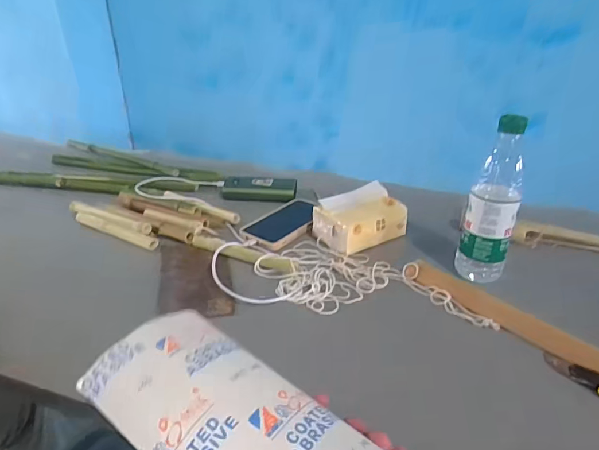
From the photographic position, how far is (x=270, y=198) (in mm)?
823

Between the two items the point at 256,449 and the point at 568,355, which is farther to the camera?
the point at 568,355

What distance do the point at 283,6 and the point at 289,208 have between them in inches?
31.19

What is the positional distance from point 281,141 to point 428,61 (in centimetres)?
54.3

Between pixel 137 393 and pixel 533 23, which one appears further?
pixel 533 23

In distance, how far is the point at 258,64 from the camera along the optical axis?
1.419 m

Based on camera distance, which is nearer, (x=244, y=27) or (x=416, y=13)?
(x=416, y=13)

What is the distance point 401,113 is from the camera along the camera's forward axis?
4.093 ft

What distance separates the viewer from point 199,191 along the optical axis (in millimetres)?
861

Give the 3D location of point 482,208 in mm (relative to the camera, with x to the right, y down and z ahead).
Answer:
(239, -22, 556)

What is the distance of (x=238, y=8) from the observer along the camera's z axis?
1360mm

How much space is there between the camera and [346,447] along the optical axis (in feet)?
0.922

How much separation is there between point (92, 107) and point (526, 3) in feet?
4.988

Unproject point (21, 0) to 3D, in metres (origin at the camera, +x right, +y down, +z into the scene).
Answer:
(-0.953, -0.770, 1.460)

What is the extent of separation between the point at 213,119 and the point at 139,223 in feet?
3.123

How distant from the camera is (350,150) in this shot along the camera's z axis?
4.448 feet

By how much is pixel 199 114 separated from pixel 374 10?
74.7cm

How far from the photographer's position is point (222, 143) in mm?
1601

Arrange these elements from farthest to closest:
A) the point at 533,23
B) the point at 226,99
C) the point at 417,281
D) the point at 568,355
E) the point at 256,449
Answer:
the point at 226,99
the point at 533,23
the point at 417,281
the point at 568,355
the point at 256,449

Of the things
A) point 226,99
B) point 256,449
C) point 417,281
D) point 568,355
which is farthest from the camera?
point 226,99

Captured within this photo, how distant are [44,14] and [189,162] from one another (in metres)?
0.888

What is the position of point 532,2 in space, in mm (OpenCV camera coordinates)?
(590, -564, 1076)

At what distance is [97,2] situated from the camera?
4.841 feet
